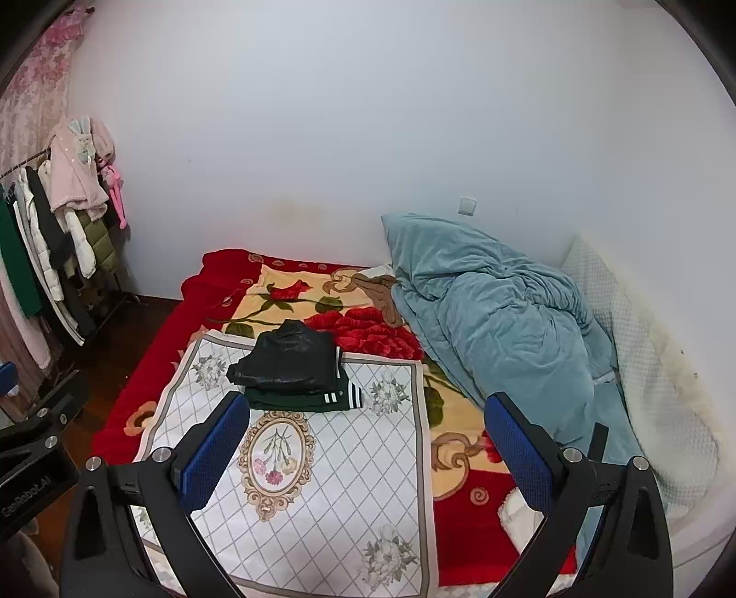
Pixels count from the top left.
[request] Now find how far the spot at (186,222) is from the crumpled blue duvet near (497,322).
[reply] 165.5 cm
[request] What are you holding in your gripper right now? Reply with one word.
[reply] Nothing
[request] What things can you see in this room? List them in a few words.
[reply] Hanging clothes, folded garments, patterned cloth, floral blanket, duvet, curtain
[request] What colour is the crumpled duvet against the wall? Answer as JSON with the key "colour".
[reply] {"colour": "blue"}
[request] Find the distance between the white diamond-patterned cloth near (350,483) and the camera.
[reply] 66.3 cm
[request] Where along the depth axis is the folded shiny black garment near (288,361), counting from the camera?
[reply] 88.1 cm
